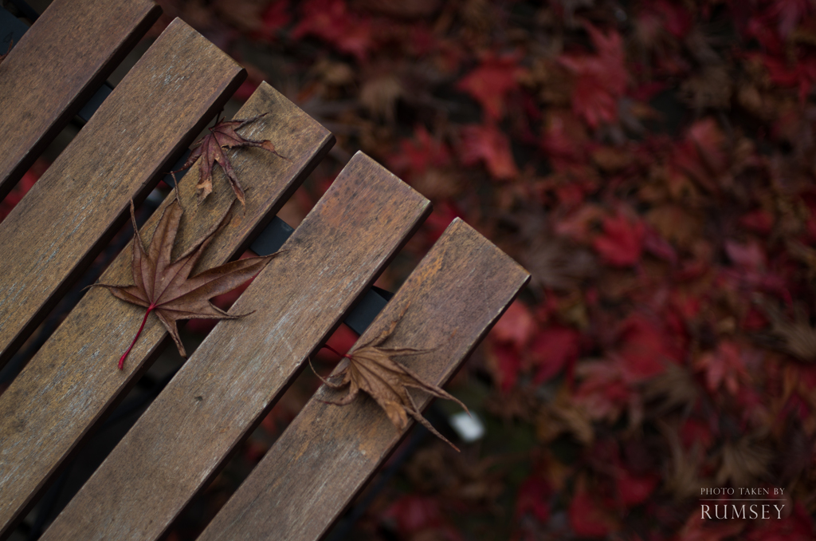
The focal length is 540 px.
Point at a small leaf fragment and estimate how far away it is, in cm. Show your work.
Position in the image: (217, 156)
Edge pixels: (196, 187), (264, 112)
Span in pixels = √((264 − 196)² + (187 − 112)²) = 101 px
Actual span ≈ 4.0 cm
Depth = focal length × actual span / span in pixels = 540 × 4.0 / 101 = 21.4 cm
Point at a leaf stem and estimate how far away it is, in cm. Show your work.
Position in the image: (136, 337)
Edge pixels: (119, 369), (154, 304)
Span in pixels = √((154 − 119)² + (369 − 304)²) = 74 px
Actual span ≈ 2.8 cm
Depth = focal length × actual span / span in pixels = 540 × 2.8 / 74 = 20.4 cm
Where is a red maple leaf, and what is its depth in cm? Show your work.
Position in the image: (598, 77)
Edge pixels: (594, 127), (602, 32)
Span in pixels = √((602 − 594)² + (127 − 32)²) = 95 px
Actual span ≈ 6.6 cm
Depth = focal length × actual span / span in pixels = 540 × 6.6 / 95 = 37.5 cm
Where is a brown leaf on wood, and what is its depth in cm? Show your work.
Position in the image: (176, 281)
Edge pixels: (92, 286), (279, 251)
Span in pixels = √((279 − 92)² + (286 − 251)²) = 190 px
Actual span ≈ 7.4 cm
Depth = focal length × actual span / span in pixels = 540 × 7.4 / 190 = 21.0 cm
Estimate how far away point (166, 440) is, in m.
0.206
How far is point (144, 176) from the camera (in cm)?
21.8
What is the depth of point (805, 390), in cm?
33.4
